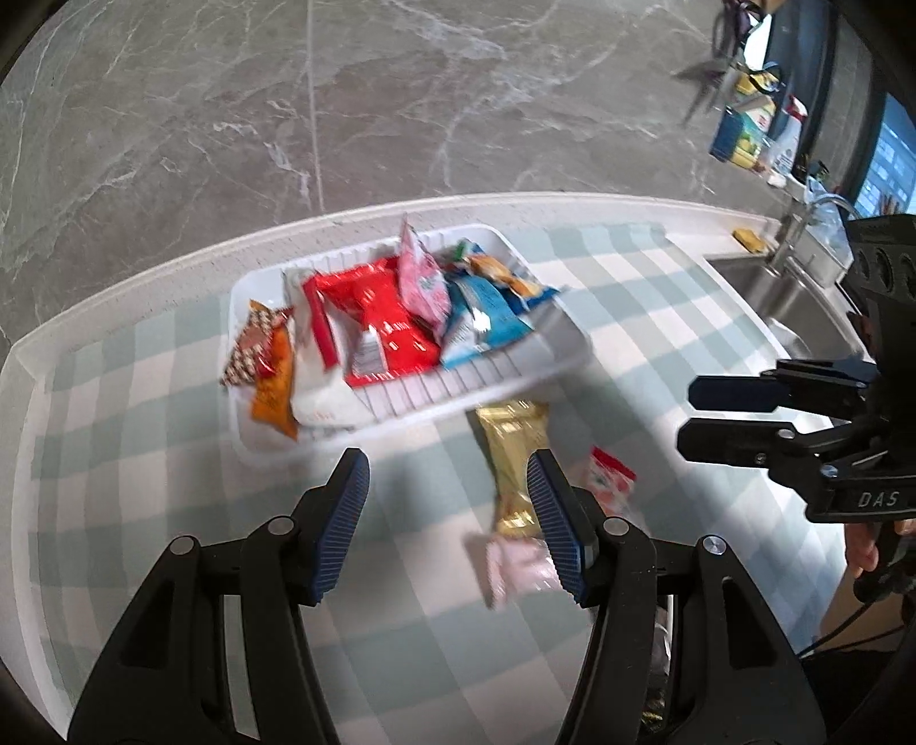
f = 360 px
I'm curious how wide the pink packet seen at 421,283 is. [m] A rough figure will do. 0.04 metres
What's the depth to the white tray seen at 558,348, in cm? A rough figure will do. 29 centimetres
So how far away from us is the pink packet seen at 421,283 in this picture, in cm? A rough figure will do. 27 centimetres
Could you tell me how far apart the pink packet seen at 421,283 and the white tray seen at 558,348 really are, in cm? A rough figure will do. 13 centimetres
